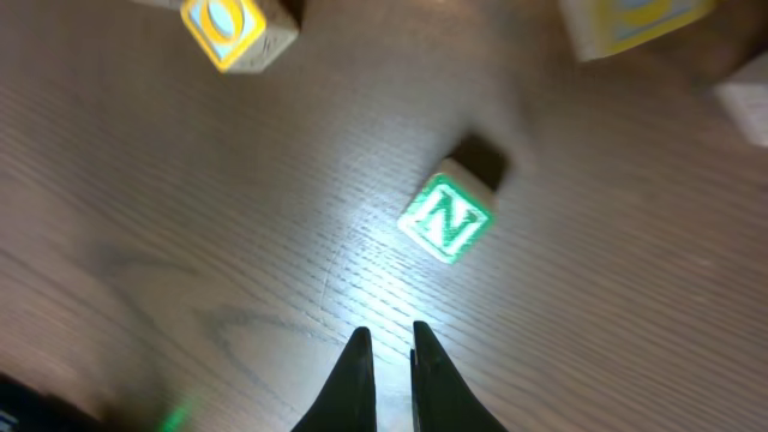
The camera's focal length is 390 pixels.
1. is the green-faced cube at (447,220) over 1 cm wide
Yes.
